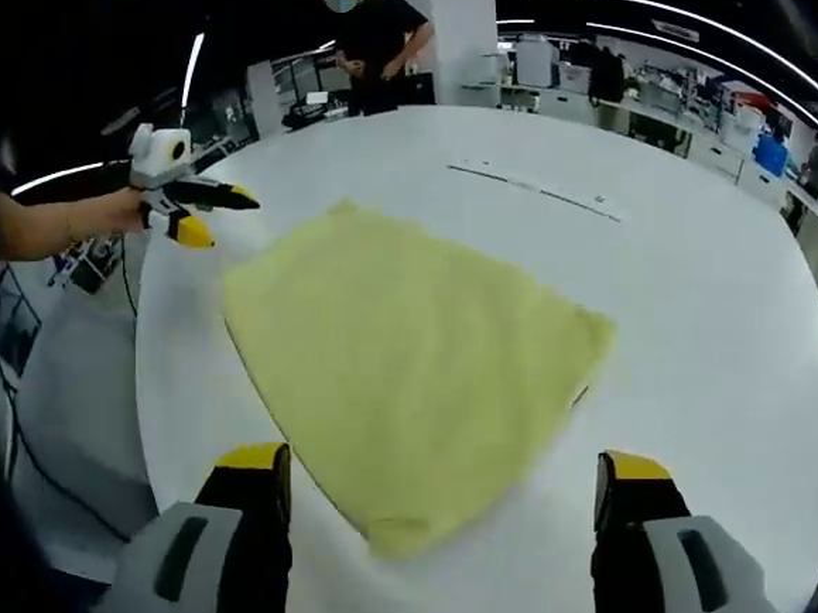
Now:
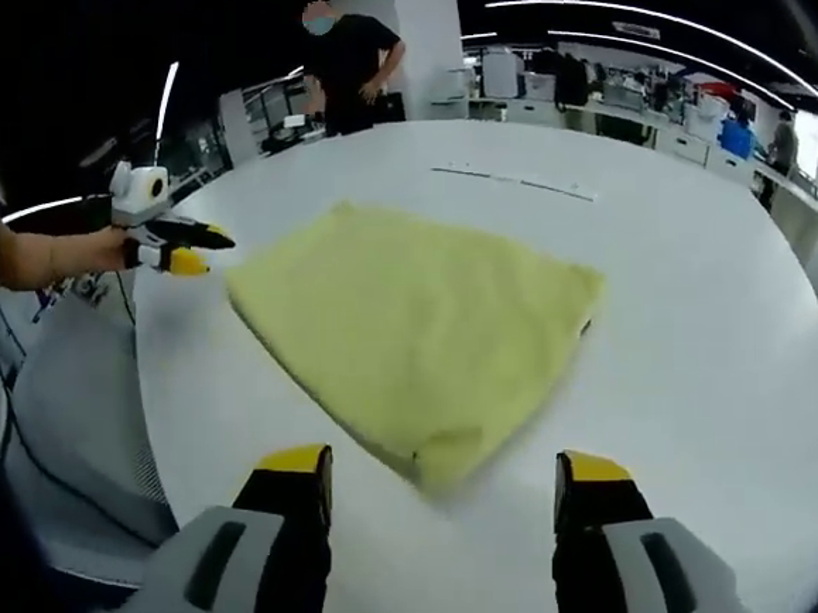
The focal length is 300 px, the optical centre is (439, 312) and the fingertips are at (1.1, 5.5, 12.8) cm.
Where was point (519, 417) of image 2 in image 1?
[487, 499]
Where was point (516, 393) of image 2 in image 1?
[488, 470]
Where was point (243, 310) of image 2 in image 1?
[229, 319]
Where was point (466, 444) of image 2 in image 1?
[415, 532]
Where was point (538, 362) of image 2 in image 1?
[522, 431]
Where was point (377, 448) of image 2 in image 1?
[334, 503]
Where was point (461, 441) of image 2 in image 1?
[410, 528]
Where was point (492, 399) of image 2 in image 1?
[460, 475]
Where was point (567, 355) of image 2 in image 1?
[552, 428]
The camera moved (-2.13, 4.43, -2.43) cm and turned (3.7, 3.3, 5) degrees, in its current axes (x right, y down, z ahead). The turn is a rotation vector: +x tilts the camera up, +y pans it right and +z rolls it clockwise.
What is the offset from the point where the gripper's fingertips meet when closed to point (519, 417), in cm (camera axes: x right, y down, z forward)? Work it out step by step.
Same point in image 1: (487, 499)
Lens distortion: too large to triangulate
Estimated depth ≈ 15.0 cm
Right of the camera ≈ 4.3 cm
Down from the camera ≈ 5.6 cm
From the fingertips = (right, down, depth) - fingertips = (4.3, 5.6, 15.0) - (1.1, 5.5, 12.8) = (3.2, 0.1, 2.2) cm
Is that point where the fingertips would close? no
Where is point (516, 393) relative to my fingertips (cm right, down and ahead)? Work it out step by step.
Same point in image 1: (488, 470)
Lens distortion: too large to triangulate
Estimated depth ≈ 16.4 cm
Right of the camera ≈ 4.4 cm
Down from the camera ≈ 4.7 cm
From the fingertips = (right, down, depth) - fingertips = (4.4, 4.7, 16.4) - (1.1, 5.5, 12.8) = (3.3, -0.8, 3.6) cm
Is that point where the fingertips would close? no
